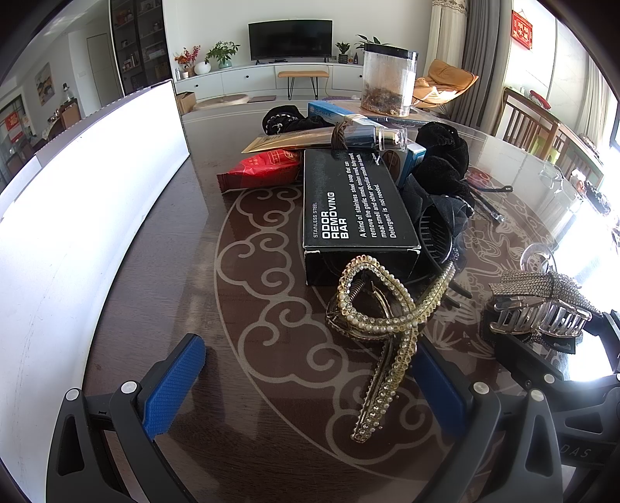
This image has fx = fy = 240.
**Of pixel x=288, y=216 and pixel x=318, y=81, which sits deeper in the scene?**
Pixel x=318, y=81 is further.

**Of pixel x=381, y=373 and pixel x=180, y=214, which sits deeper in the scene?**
Pixel x=180, y=214 is further.

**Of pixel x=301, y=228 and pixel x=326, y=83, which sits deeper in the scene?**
Pixel x=326, y=83 is further.

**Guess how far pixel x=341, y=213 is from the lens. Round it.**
Looks like 5 in.

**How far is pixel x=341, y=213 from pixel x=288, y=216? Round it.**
Roughly 2 in in a straight line.

